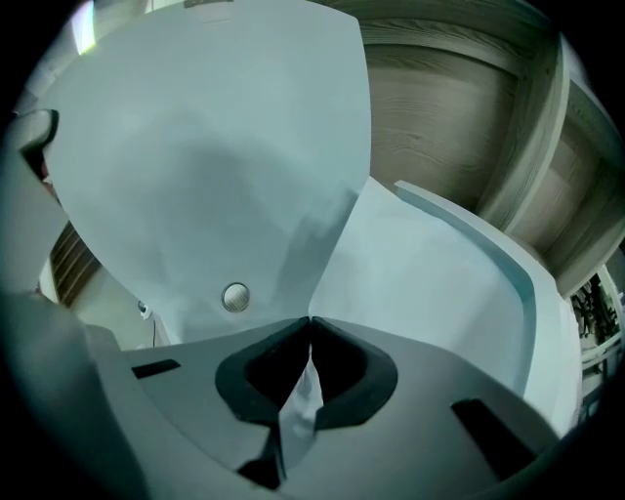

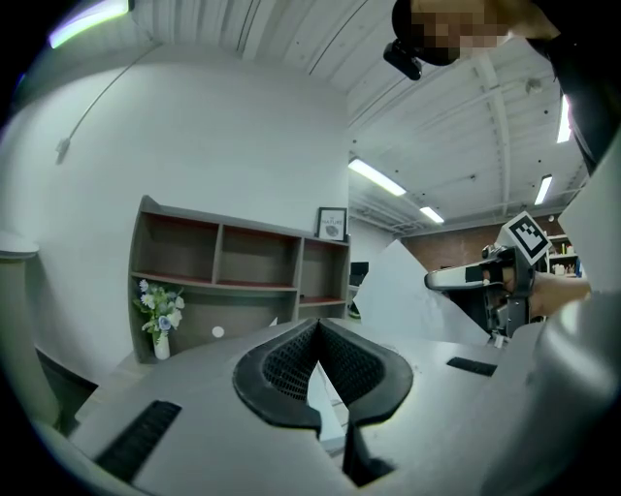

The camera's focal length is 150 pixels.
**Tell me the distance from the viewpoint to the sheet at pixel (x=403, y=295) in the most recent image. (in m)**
0.188 m

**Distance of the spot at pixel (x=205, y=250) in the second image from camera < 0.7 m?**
yes

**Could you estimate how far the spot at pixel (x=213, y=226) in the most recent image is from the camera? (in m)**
0.479 m

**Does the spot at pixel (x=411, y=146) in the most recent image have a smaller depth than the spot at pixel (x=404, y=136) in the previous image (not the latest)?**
no

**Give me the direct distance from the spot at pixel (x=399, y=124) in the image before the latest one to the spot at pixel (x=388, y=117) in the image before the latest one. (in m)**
0.026 m

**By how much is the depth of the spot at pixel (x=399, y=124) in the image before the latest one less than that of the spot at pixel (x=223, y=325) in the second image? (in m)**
0.314 m

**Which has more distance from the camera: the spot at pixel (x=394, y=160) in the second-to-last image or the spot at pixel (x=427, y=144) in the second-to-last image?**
the spot at pixel (x=394, y=160) in the second-to-last image

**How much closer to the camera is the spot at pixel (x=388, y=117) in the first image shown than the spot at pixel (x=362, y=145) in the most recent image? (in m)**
1.648 m

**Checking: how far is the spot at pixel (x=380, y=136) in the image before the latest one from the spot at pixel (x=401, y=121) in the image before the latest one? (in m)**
0.053 m

